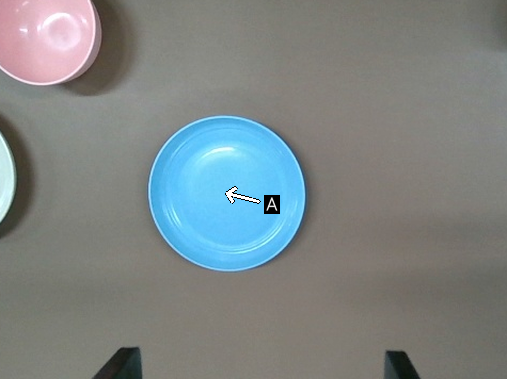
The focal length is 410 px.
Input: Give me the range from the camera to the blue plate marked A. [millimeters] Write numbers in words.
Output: five hundred thirty-eight millimetres
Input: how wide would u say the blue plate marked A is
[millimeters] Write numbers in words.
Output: two hundred three millimetres
